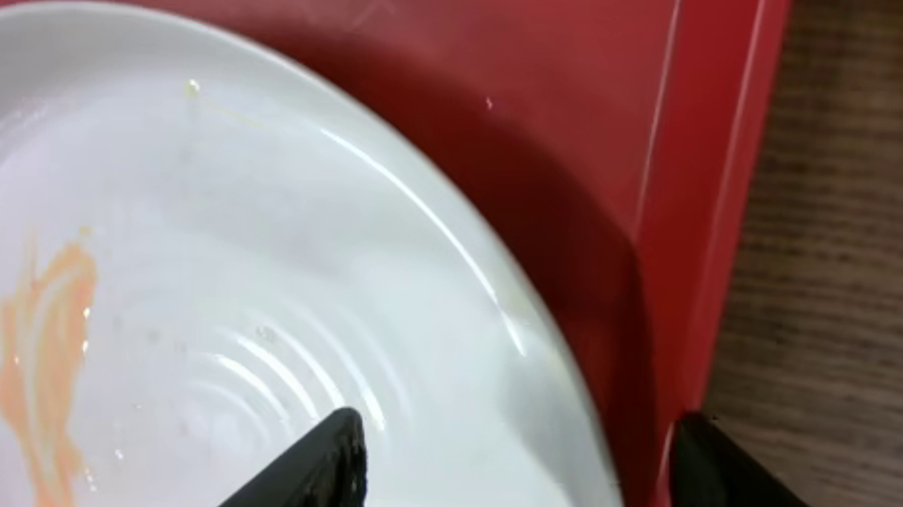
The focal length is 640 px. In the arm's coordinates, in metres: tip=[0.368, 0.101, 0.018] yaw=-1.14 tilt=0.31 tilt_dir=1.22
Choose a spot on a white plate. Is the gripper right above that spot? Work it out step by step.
White plate: pixel (187, 246)
Going straight down, the gripper lands at: (539, 383)
Error right in the image ≈ -0.071 m
Error up in the image ≈ 0.018 m
Image right, in the arm's axes = (cos(yaw), sin(yaw)) = (cos(-1.14), sin(-1.14)) = (0.418, -0.909)
Image up, in the arm's axes = (-sin(yaw), cos(yaw)) = (0.909, 0.418)
Move = error right × image right + error up × image up = -0.071 × (0.418, -0.909) + 0.018 × (0.909, 0.418) = (-0.013, 0.072) m
Target = tip + move = (0.368, 0.101) + (-0.013, 0.072) = (0.355, 0.173) m
Length of the move = √((-0.013)² + 0.072²) = 0.073 m
Lined up (within 0.02 m)? 0.073 ≥ 0.02, so no
